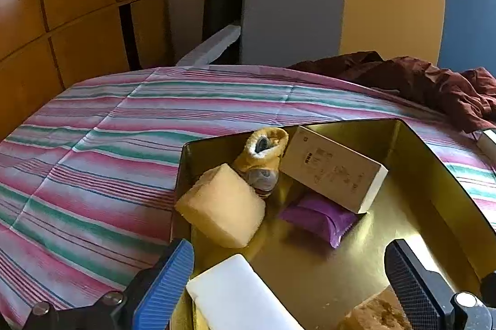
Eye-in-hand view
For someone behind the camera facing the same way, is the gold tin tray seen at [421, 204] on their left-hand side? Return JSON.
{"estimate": "no"}
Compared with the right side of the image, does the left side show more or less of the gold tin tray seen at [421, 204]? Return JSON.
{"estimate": "less"}
